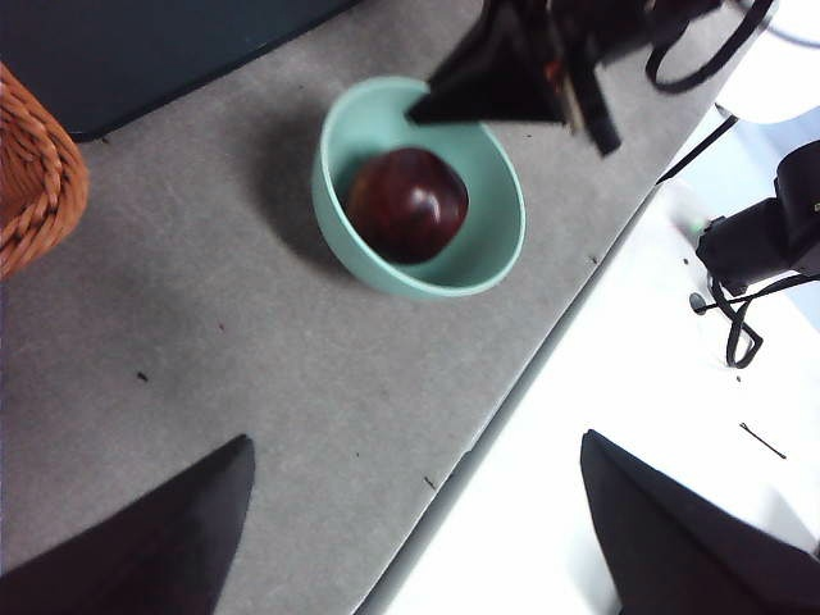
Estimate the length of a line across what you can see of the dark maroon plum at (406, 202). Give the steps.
True size: about 6.0 cm
Opposite edges: (367, 163), (446, 243)
Size in pixels = sqrt((446 - 367)^2 + (243 - 163)^2) = 112 px
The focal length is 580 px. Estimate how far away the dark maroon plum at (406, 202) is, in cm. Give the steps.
Depth = focal length * true size / size in pixels = 580 * 6.0 / 112 = 31.1 cm
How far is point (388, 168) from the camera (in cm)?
30.1
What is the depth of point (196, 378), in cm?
28.2
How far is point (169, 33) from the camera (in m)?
0.324
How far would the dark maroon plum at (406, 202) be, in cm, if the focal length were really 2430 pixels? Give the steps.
Depth = focal length * true size / size in pixels = 2430 * 6.0 / 112 = 130.2 cm
